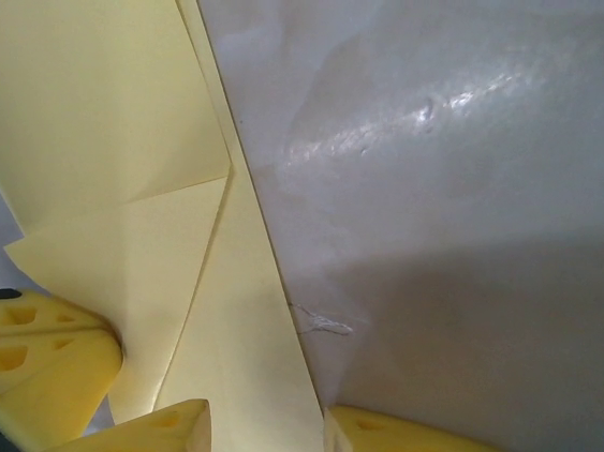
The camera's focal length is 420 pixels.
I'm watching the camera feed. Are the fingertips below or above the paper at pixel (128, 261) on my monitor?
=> below
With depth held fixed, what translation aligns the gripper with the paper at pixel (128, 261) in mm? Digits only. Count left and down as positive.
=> [+38, -23]
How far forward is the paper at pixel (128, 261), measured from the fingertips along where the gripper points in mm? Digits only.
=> 33
